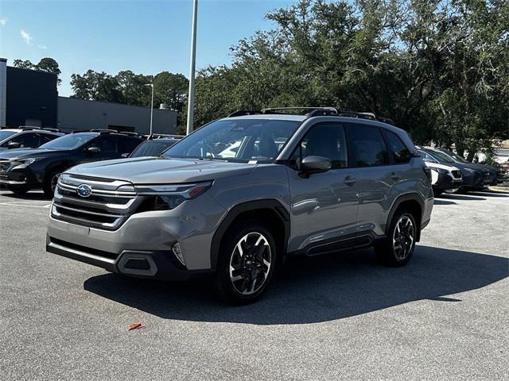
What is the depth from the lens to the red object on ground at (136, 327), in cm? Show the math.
Edges: (127, 329), (143, 325)
Physical span across the line of sight ≈ 13.7 cm
Apparent span = √((143 − 127)² + (329 − 325)²) = 16 px
Focal length ≈ 520 px
Depth = focal length × physical span / apparent span = 520 × 13.7 / 16 = 445.2 cm
